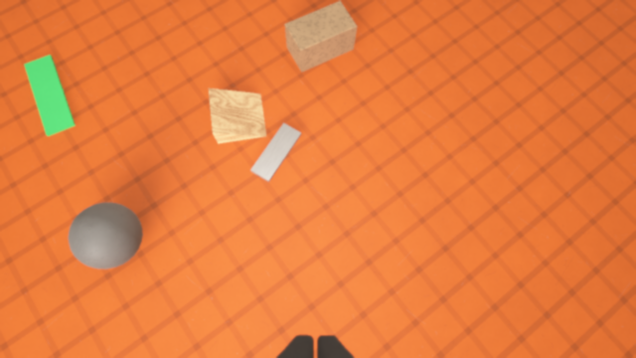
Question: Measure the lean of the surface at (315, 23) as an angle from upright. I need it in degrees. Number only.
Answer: 90

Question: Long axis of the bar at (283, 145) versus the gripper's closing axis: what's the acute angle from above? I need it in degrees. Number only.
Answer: 59

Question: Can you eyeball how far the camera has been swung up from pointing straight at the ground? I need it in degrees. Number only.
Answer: 18

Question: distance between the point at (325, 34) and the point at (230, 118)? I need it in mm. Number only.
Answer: 146

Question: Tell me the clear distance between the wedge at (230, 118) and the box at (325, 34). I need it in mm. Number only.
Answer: 57

